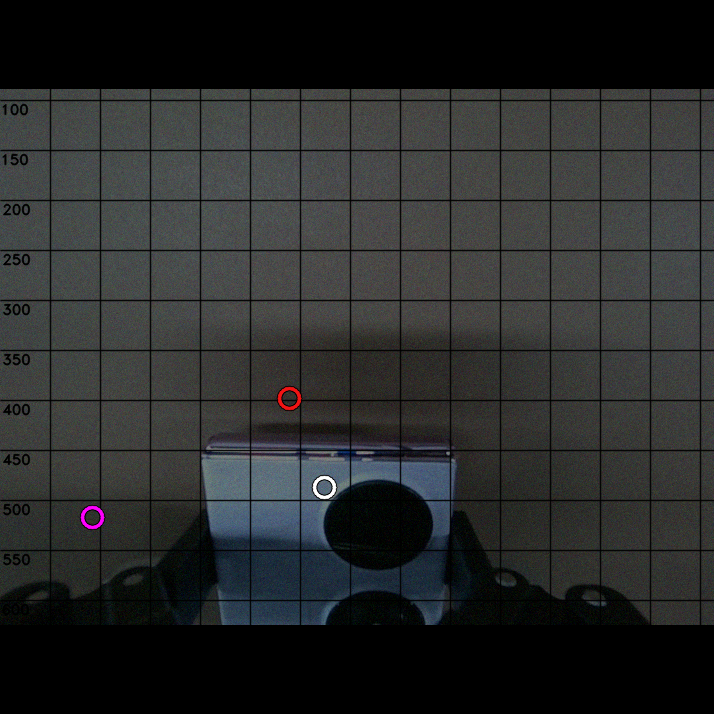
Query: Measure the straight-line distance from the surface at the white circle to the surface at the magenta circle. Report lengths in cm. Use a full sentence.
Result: Measured point to point, the surface at the white circle and the surface at the magenta circle are 10.5 cm apart.
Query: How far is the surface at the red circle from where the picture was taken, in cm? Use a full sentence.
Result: The distance between the lens and the surface at the red circle is 16.0 cm.
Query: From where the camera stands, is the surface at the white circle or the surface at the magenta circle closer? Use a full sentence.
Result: In this photo, of the surface at the white circle and the surface at the magenta circle, the one closer to the camera is the surface at the white circle.
